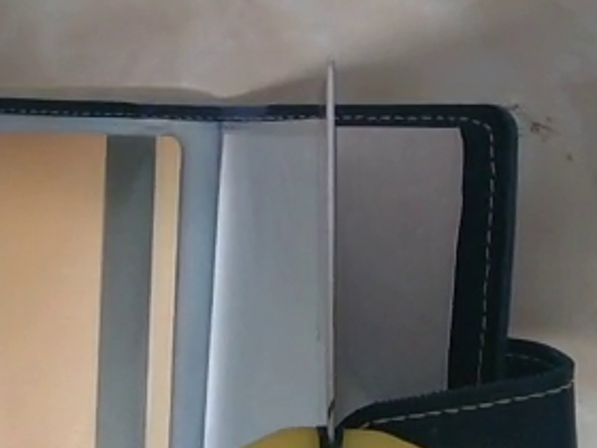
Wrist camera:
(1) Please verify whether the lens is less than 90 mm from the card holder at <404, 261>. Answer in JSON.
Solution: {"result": false}
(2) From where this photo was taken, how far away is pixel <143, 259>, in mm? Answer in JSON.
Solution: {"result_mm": 193}
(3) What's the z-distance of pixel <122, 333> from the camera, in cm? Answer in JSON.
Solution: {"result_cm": 19.5}
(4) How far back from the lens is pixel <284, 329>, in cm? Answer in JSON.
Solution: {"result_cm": 17.8}
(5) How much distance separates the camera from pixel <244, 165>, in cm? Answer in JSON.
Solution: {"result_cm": 18.3}
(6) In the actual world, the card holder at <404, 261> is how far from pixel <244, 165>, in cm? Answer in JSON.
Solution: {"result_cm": 4.0}
